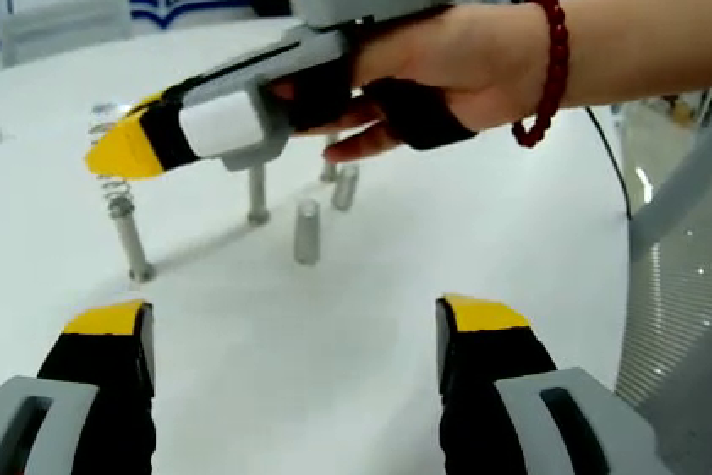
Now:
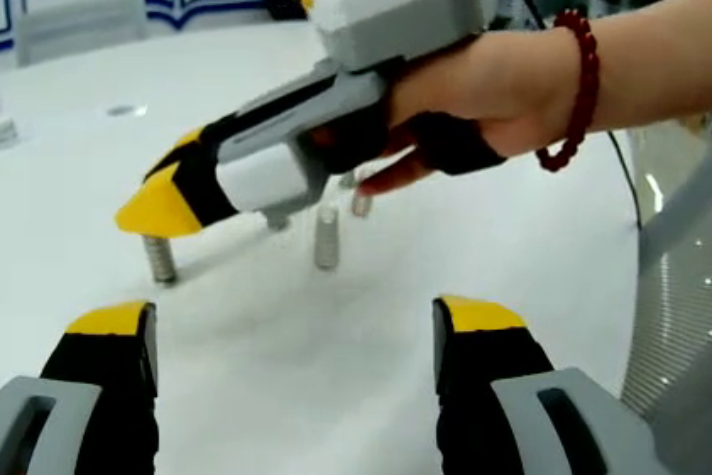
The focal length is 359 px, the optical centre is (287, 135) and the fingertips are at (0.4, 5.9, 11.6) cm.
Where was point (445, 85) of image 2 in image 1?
[412, 49]
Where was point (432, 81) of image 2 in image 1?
[398, 45]
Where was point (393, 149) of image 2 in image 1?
[359, 118]
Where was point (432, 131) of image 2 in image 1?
[398, 102]
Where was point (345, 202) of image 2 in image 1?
[327, 196]
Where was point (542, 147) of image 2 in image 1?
[514, 123]
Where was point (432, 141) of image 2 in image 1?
[398, 112]
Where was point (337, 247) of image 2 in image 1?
[319, 241]
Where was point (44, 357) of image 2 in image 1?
[40, 357]
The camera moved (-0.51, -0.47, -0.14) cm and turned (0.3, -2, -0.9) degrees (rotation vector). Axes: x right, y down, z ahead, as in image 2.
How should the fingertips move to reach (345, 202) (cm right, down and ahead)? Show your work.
In image 1: (327, 196)
Lens distortion: small
Corrected for the turn = (327, 196) rotated by (-0.3, 2, 0.9) degrees = (339, 199)
Parallax in x = 339 - 345 = -6 px, too small to triangulate
Depth: about 29.1 cm
Right of the camera = (x - centre x) * depth / focal length = (345 - 287) * 29.1 / 359 = 4.7 cm
Down from the camera = (y - centre y) * depth / focal length = (202 - 135) * 29.1 / 359 = 5.4 cm
Offset = (right, down, depth) - fingertips = (4.7, 5.4, 29.1) - (0.4, 5.9, 11.6) = (4.3, -0.5, 17.5) cm
Would the fingertips close on that exact spot? no
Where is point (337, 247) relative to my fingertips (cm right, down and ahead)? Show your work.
In image 1: (319, 241)
Lens distortion: small
Corrected for the turn = (319, 241) rotated by (-0.3, 2, 0.9) degrees = (330, 244)
Parallax in x = 330 - 337 = -7 px, too small to triangulate
Depth: about 23.3 cm
Right of the camera: about 3.4 cm
Down from the camera: about 7.6 cm
Offset = (right, down, depth) - fingertips = (3.4, 7.6, 23.3) - (0.4, 5.9, 11.6) = (3.0, 1.7, 11.7) cm
Would the fingertips close on that exact spot? no
